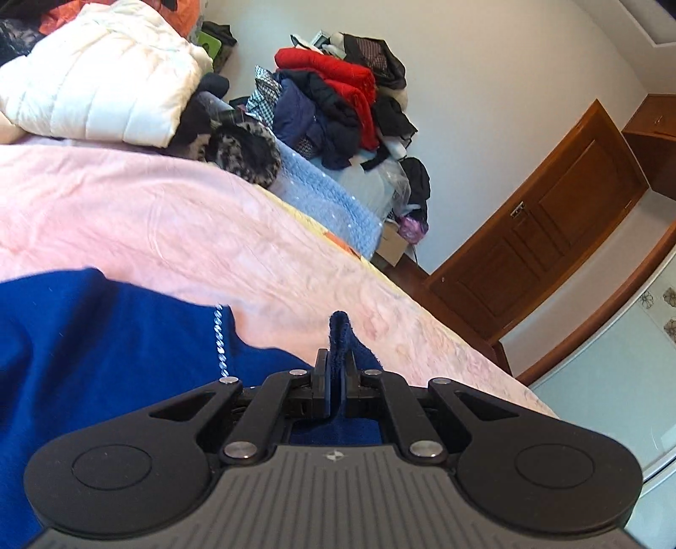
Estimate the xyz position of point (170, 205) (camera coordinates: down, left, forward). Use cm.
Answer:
(-8.6, 18.6, 31.7)

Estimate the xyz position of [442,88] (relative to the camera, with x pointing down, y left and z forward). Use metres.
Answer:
(-1.261, -0.706, 1.712)

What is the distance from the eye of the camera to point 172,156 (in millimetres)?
400

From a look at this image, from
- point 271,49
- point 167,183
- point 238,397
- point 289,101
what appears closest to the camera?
point 238,397

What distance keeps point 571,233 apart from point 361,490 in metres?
2.668

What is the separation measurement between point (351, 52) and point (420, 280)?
162.1 centimetres

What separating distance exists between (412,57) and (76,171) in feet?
6.852

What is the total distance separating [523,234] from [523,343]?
90.9cm

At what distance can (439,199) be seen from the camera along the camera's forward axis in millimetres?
2085

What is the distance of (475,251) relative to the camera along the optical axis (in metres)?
2.181

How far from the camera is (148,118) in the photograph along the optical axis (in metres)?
0.313

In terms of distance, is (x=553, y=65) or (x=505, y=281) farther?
(x=505, y=281)

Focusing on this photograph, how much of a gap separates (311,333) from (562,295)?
8.509 ft

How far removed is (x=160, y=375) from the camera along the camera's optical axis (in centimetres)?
19.8

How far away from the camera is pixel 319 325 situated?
35.9 centimetres

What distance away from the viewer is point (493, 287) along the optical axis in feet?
7.466

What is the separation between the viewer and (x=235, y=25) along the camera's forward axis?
1705 millimetres

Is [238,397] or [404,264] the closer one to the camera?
[238,397]

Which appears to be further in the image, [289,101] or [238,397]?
[289,101]

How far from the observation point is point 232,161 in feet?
1.528

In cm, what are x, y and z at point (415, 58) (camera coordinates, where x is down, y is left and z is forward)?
(-145.5, -52.3, 165.0)

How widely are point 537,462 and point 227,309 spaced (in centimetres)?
25.5

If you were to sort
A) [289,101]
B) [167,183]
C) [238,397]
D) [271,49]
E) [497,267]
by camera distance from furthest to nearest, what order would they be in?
[497,267] > [271,49] > [289,101] > [167,183] > [238,397]
